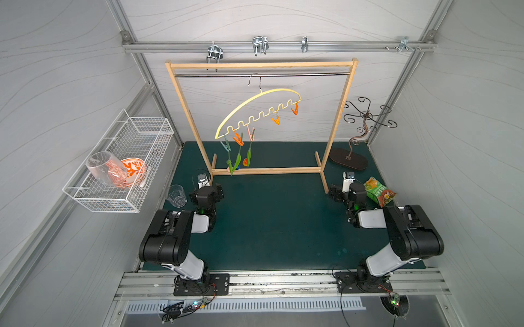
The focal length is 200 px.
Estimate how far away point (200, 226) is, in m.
0.636
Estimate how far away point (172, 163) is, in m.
1.203
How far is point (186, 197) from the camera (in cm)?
99.5
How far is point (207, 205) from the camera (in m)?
0.731
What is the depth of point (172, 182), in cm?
105.8
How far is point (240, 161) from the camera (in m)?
0.938
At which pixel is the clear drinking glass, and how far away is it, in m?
(176, 196), 0.971 m
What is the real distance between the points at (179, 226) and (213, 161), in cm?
65.6
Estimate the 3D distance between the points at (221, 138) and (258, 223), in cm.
41.9
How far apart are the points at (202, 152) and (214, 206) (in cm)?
27.3
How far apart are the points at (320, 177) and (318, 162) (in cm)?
9.7
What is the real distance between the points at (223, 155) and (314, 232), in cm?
65.4
